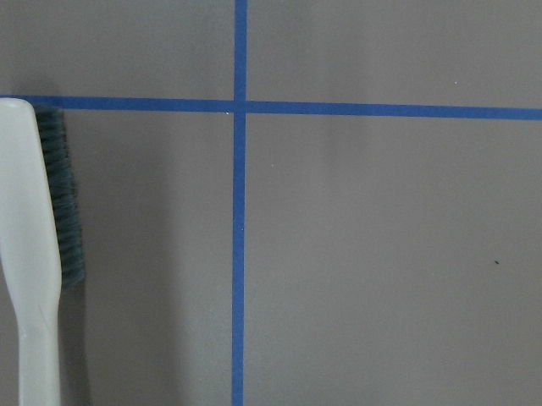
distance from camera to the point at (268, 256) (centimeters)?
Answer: ~33.9 cm
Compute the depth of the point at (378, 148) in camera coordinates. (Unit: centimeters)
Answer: ~34.1 cm
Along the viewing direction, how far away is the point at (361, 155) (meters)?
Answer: ~0.340 m
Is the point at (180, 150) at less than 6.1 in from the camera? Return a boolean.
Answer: false
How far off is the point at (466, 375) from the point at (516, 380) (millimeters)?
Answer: ~51 mm
